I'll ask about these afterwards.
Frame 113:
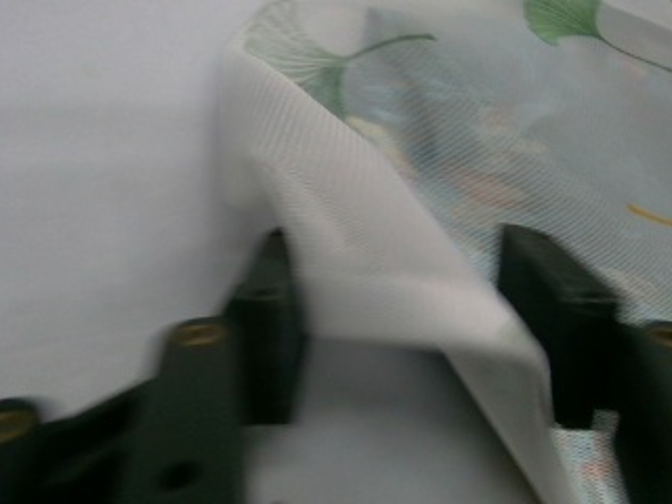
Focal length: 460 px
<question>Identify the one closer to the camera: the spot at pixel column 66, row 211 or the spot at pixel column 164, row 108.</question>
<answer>spot at pixel column 66, row 211</answer>
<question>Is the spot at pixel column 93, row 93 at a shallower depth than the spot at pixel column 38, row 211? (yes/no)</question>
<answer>No</answer>
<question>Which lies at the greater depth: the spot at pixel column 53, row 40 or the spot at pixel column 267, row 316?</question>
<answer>spot at pixel column 53, row 40</answer>
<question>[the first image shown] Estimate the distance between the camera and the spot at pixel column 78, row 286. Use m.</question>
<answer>0.115</answer>
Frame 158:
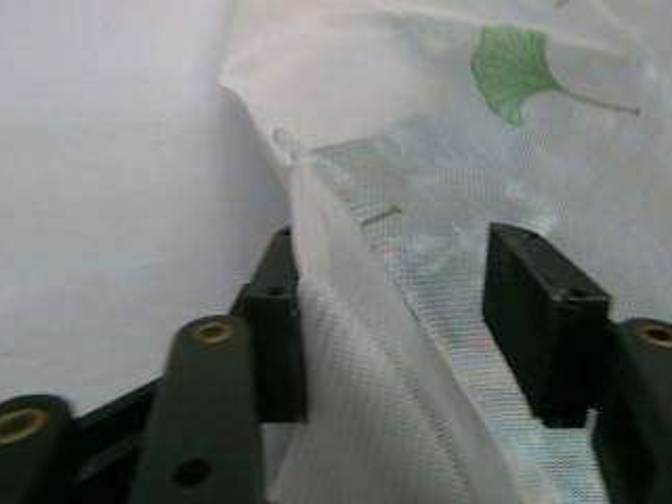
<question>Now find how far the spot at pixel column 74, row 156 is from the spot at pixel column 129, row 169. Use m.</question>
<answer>0.016</answer>
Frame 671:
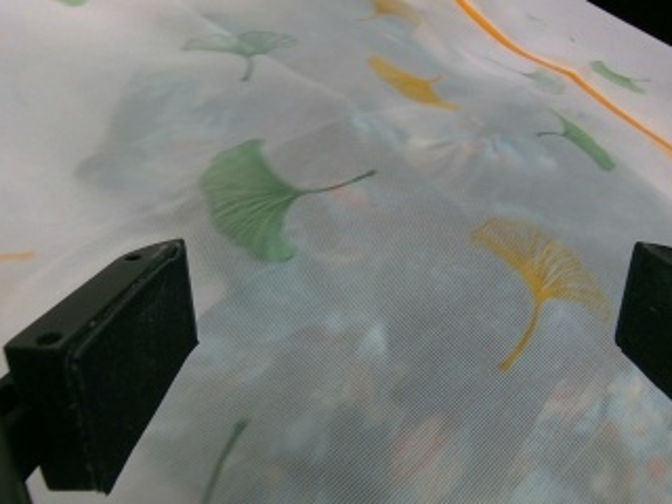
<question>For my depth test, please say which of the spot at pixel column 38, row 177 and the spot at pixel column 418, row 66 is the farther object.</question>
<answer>spot at pixel column 418, row 66</answer>
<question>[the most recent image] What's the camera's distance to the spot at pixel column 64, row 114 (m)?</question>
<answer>0.215</answer>
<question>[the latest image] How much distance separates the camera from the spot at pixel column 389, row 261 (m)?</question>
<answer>0.195</answer>
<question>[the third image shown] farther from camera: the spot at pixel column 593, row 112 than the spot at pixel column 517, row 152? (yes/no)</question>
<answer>Yes</answer>
